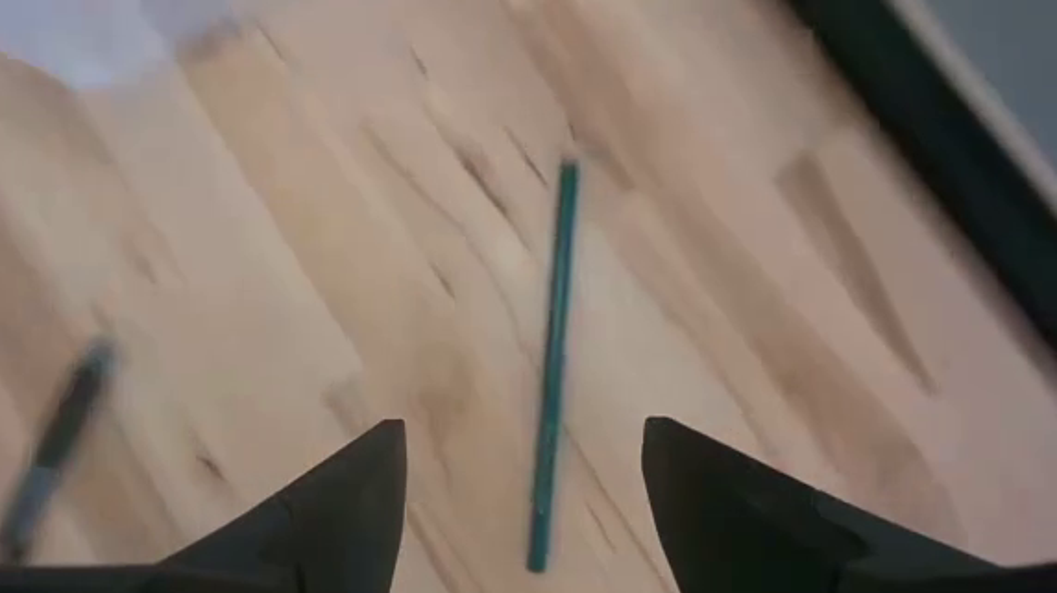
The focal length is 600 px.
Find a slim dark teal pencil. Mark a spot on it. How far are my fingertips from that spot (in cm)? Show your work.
Where the fingertips would meet: pixel (526, 439), depth ~ 10.9 cm
Slim dark teal pencil: pixel (570, 174), depth ~ 24.0 cm
Ahead = object depth - fingertip depth = 24.0 - 10.9 = 13.1 cm
Right of the fingertips ~ 3.0 cm
Down from the fingertips ~ -8.4 cm
Total distance = sqrt(ahead**2 + right**2 + down**2) = sqrt(13.1**2 + 3.0**2 + (-8.4)**2) = 15.8 cm
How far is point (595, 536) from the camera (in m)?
0.228
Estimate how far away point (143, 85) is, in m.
0.250
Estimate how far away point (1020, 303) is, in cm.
23.0
